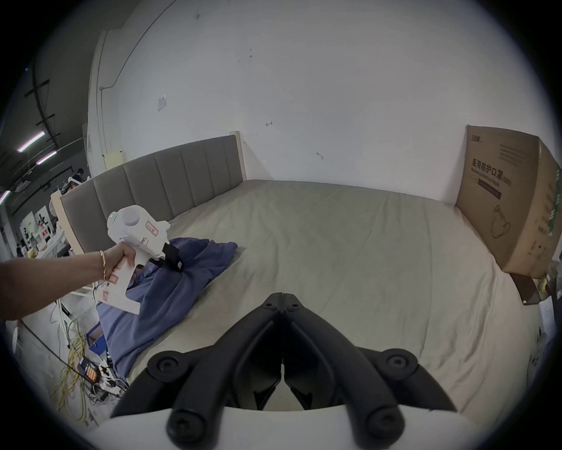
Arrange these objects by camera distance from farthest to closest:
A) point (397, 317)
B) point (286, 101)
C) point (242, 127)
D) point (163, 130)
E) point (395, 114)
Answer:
point (163, 130) → point (242, 127) → point (286, 101) → point (395, 114) → point (397, 317)

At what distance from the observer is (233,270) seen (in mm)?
410

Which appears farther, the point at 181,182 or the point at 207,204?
the point at 207,204

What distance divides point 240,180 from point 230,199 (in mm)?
373

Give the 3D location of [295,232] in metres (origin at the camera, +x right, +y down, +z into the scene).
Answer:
(0.048, 0.023, 0.541)

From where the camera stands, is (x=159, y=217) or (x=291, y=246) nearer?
(x=291, y=246)

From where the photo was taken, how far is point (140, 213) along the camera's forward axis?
0.825 ft

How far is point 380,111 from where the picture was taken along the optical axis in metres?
0.658

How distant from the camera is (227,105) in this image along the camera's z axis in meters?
1.015

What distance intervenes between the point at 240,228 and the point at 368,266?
1.445 feet

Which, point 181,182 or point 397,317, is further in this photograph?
point 181,182

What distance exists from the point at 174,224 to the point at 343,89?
1132mm

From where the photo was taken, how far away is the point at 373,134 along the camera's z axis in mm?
744

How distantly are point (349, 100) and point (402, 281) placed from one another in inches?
36.17

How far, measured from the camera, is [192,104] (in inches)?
44.31

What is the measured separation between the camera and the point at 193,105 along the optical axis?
113.1 cm

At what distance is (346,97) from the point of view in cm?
70.2

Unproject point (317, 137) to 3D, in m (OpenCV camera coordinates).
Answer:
(0.223, -0.530, 0.899)

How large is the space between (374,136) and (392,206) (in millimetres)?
415

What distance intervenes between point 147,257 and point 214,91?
1370 mm

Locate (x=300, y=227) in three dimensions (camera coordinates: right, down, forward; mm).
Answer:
(66, 6, 565)

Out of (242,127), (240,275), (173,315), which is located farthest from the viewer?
(242,127)

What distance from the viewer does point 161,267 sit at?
34.2 centimetres
